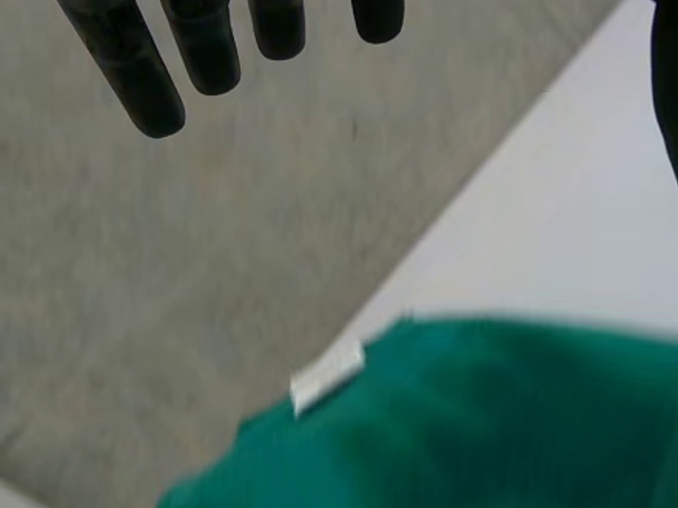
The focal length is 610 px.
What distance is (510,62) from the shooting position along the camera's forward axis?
51.1 centimetres

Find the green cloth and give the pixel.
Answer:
[549, 496]

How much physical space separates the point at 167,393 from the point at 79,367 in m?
0.06

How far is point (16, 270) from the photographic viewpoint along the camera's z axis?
38.6 centimetres

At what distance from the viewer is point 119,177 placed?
399mm

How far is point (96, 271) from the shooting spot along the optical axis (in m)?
0.40

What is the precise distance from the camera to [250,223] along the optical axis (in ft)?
1.41

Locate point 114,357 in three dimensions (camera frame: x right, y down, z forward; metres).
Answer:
(-0.145, 0.068, 0.406)

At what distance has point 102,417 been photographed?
40.7 cm

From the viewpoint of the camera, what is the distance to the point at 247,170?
42.7cm

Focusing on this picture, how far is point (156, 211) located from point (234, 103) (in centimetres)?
8.9

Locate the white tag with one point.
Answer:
(328, 373)

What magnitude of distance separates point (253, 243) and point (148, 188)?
77 mm

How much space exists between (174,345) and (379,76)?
24.7 cm

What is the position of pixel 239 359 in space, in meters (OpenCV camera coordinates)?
(-0.069, 0.074, 0.431)

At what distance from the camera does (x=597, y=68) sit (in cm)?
45.9
